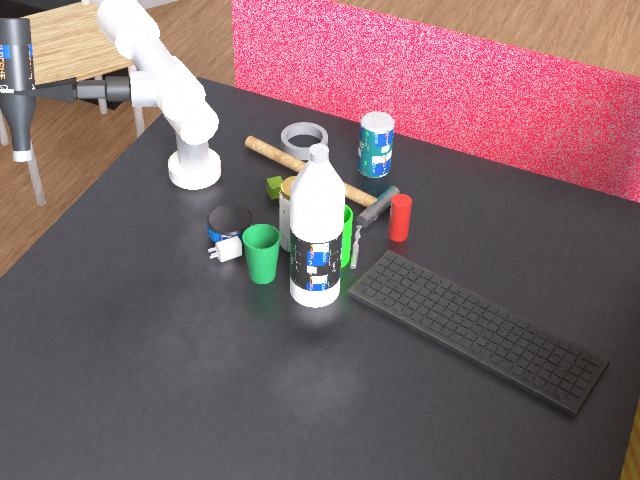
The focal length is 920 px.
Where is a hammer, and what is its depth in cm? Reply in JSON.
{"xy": [351, 191], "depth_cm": 178.3}
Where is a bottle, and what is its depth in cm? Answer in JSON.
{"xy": [17, 80], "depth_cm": 148.8}
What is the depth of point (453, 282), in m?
1.627
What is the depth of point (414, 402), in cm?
145.5
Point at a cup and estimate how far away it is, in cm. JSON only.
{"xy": [261, 252], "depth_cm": 156.4}
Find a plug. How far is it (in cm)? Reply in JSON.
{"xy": [227, 249], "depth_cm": 164.9}
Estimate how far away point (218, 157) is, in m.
1.832
